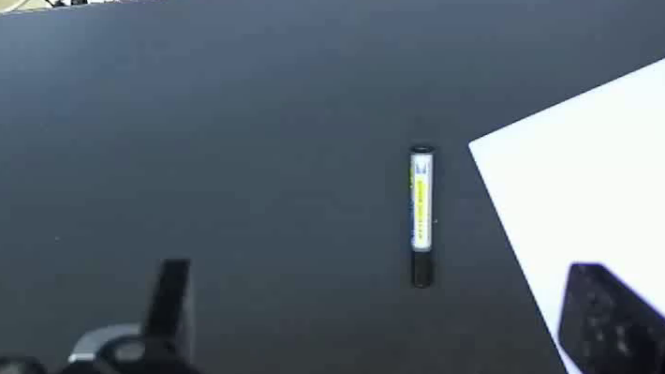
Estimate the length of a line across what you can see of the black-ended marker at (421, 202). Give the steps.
Real span ≈ 13.2 cm
Edges: (421, 145), (421, 287)
Span in the image = 287 - 145 = 142 px
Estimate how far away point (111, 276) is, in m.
0.70
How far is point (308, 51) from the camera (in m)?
0.60
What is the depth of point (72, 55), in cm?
64.7
